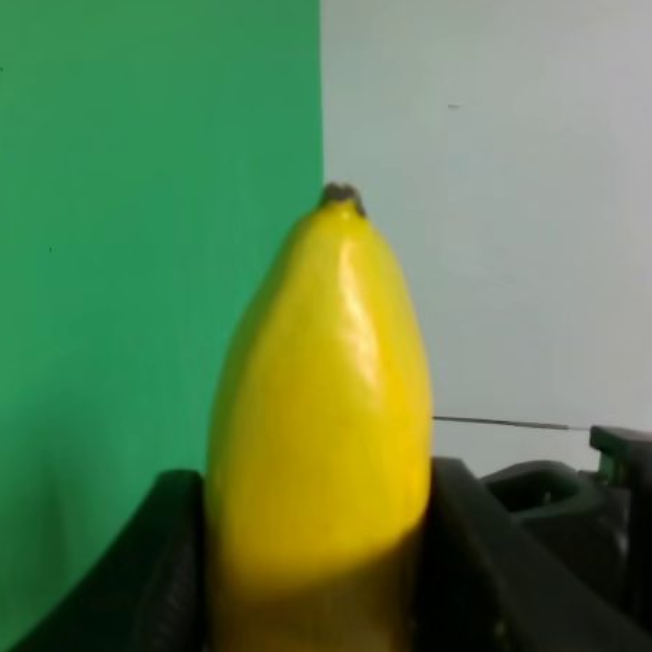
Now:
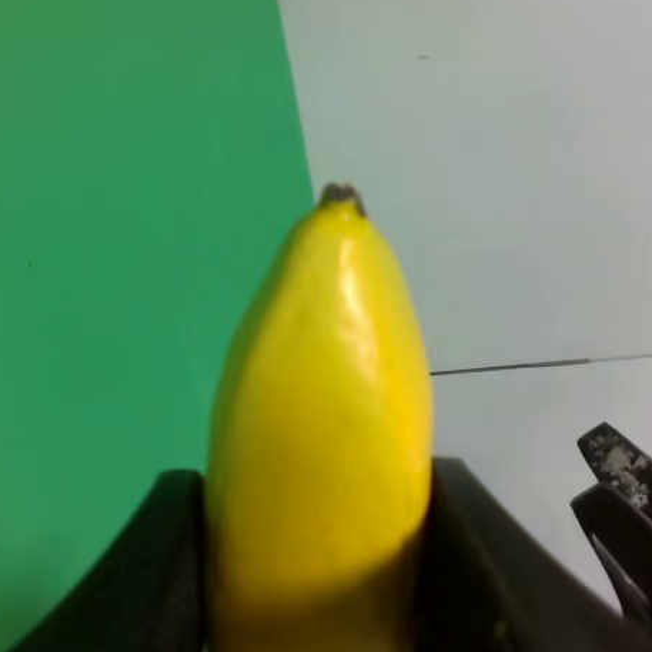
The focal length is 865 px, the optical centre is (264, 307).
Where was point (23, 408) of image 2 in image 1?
[22, 390]
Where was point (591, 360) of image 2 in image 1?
[570, 427]
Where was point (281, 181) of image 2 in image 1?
[296, 205]
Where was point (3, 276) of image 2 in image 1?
[24, 256]
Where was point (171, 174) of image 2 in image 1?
[196, 182]
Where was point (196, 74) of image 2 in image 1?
[233, 88]
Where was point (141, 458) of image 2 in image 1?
[126, 457]
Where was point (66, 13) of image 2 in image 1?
[122, 9]
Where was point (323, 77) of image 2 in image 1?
[352, 110]
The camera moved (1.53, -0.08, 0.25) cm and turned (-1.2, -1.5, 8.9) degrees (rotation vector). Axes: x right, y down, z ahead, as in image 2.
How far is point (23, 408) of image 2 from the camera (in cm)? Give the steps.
In image 1: (22, 390)
Lens distortion: small
Corrected for the turn = (22, 390) rotated by (1.2, 1.5, -8.9) degrees = (61, 406)
Shift in x = 61 − 23 = 38 px
Pixels from centre = 61 − 264 = -203 px
Depth = (focal length × move right − pixels from centre × move ahead) / shift = (865 × 1.53 − (-203) × 0.25) / 38 = (1323.45 − (-50.75)) / 38 = 1374.2 / 38 = 36.2 cm
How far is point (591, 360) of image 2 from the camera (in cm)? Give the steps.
In image 1: (570, 427)
Lens distortion: small
Corrected for the turn = (570, 427) rotated by (1.2, 1.5, -8.9) degrees = (609, 359)
Shift in x = 609 − 591 = 18 px
Pixels from centre = 609 − 264 = 345 px
Depth = (focal length × move right − pixels from centre × move ahead) / shift = (865 × 1.53 − 345 × 0.25) / 18 = (1323.45 − 86.25) / 18 = 1237.2 / 18 = 68.7 cm
